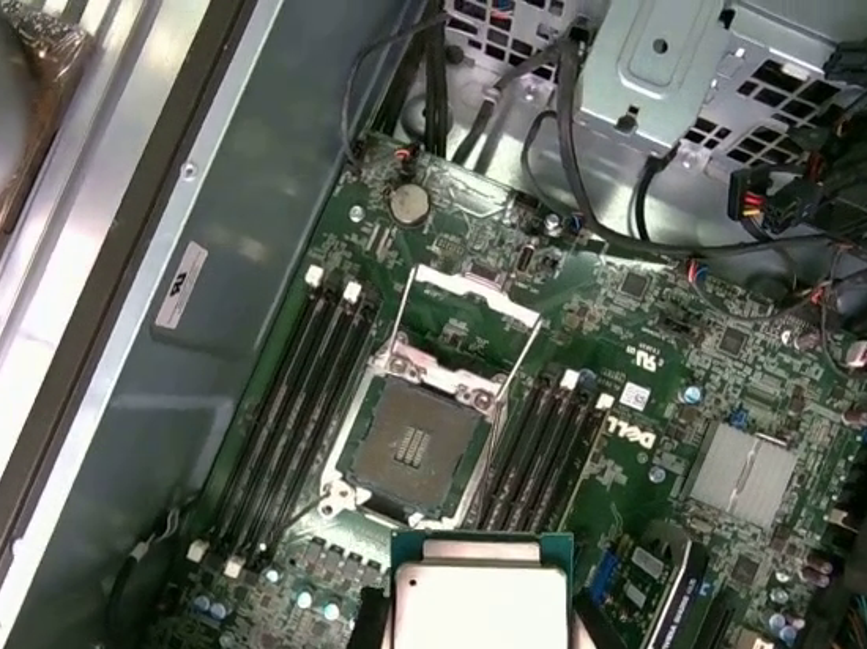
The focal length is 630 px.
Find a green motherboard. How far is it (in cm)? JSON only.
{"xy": [472, 369], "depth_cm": 32.2}
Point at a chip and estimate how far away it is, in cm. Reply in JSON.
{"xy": [733, 339], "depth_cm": 32.1}
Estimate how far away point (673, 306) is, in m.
0.322
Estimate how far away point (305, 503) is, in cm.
32.0
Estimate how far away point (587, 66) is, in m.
0.241
